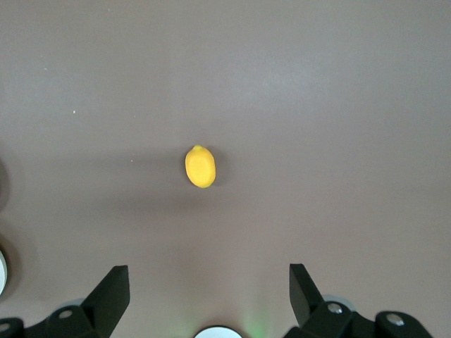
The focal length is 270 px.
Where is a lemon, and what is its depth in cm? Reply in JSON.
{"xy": [200, 167], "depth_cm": 55.1}
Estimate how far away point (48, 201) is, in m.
0.63
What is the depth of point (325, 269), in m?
0.65
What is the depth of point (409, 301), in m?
0.67
